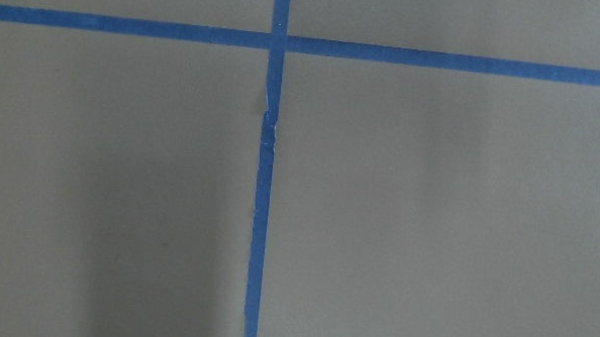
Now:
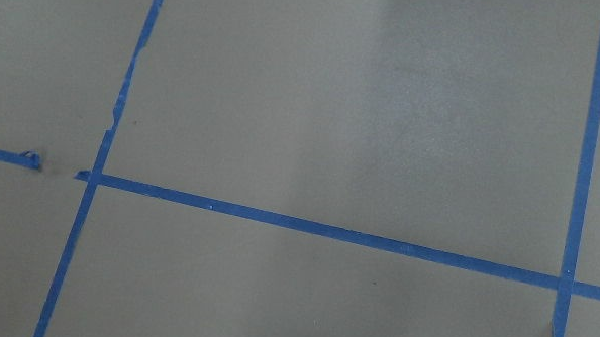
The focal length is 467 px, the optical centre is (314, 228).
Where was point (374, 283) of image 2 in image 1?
[57, 70]
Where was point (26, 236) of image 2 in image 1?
out of view
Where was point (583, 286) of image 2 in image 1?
[296, 40]
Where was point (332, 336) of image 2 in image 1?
[19, 141]
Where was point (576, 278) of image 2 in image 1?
[289, 32]
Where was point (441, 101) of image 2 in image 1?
out of view
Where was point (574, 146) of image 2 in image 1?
out of view
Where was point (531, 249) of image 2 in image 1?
[236, 3]
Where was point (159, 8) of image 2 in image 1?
out of view
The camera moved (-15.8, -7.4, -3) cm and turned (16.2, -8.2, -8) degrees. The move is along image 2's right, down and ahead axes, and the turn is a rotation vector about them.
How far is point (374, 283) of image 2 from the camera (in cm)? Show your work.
In image 1: (57, 70)
Lens distortion: small
Without the rotation = (57, 70) rotated by (-16.2, 8.2, 8) degrees = (163, 187)
Parallax in x = 163 - 374 = -211 px
Pixels from centre = 163 - 314 = -151 px
Depth = (focal length * move right - pixels from centre * move ahead) / parallax = (467 * (-15.8) - (-151) * (-3)) / (-211) = (-7378.6 - 453) / (-211) = -7831.6 / (-211) = 37.1 cm
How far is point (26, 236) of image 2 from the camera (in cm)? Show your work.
In image 1: out of view, so can't triangulate
Depth ≈ 41.3 cm
